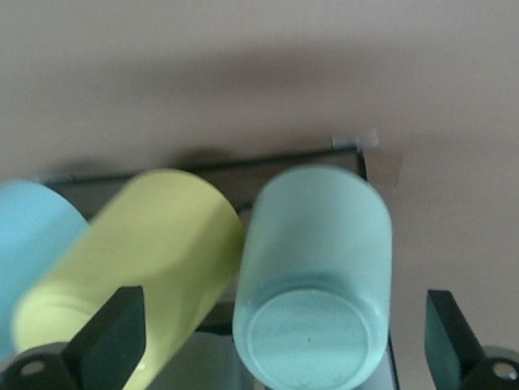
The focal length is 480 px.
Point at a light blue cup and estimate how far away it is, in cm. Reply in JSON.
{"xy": [311, 316], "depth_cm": 16.5}
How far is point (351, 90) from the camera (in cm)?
31.0
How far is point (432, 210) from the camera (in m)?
0.332
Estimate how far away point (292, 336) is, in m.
0.167
